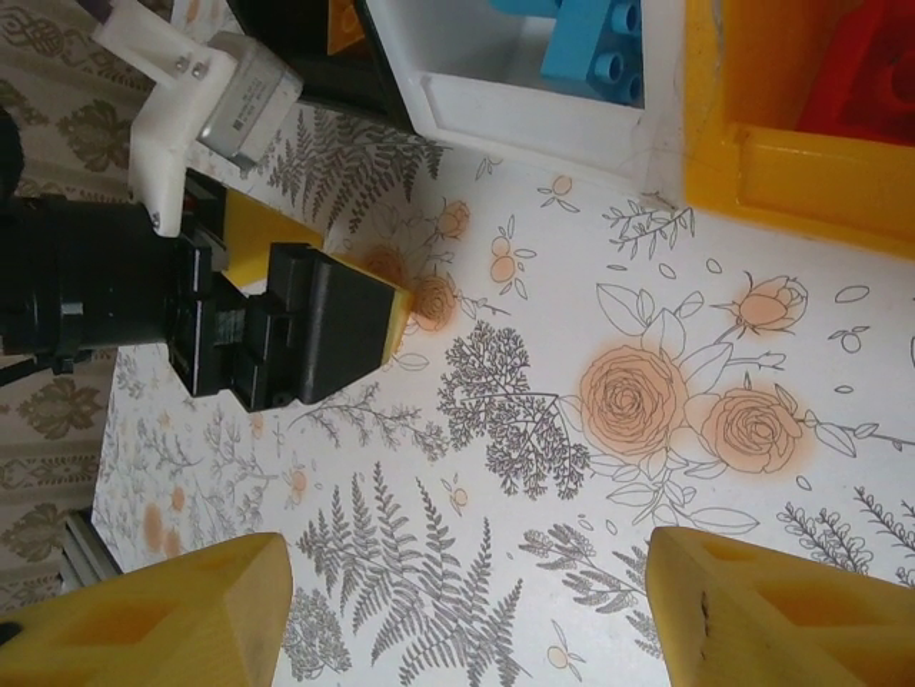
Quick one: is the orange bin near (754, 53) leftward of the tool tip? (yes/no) No
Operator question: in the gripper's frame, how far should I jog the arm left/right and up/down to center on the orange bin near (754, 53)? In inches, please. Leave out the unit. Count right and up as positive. (2.7, 3.1)
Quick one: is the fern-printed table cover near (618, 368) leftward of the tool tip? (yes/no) No
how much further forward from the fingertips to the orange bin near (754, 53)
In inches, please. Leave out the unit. 3.0
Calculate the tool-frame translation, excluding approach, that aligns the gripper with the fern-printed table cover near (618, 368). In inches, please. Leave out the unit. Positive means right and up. (2.2, -0.9)
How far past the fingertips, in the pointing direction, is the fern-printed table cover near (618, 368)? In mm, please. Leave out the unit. 111
